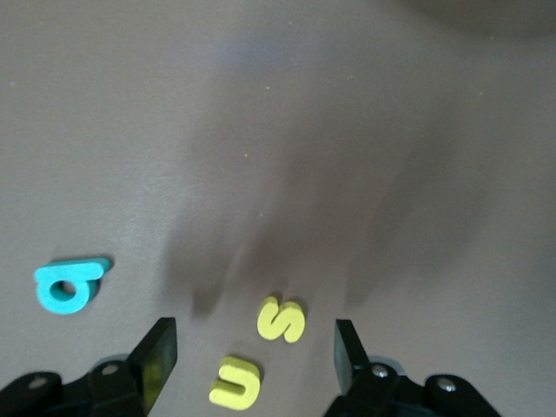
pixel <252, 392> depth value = 17.5 centimetres.
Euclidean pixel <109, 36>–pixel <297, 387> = 20.3 centimetres.
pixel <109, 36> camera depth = 15.6 centimetres.
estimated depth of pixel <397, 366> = 18.8 centimetres.
